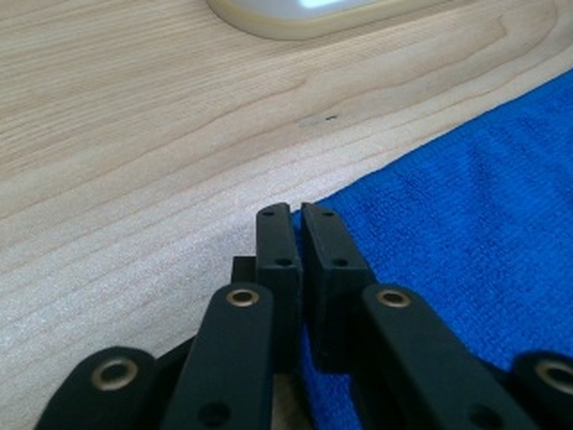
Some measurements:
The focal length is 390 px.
Tell me if pixel x=271, y=246 is nearer to the camera than 0.033 metres. Yes or no?
Answer:
No
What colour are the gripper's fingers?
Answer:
The gripper's fingers are black.
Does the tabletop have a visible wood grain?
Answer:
Yes, wood grain lines run across the tabletop.
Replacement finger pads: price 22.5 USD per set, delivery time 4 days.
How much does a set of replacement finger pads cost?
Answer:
A set of replacement finger pads costs 22.5 USD.
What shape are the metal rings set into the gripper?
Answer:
The metal rings are round.
Is the cloth at x=504, y=233 nearer to the point the photo was taken from than pixel x=333, y=22? Yes or no?
Answer:
Yes
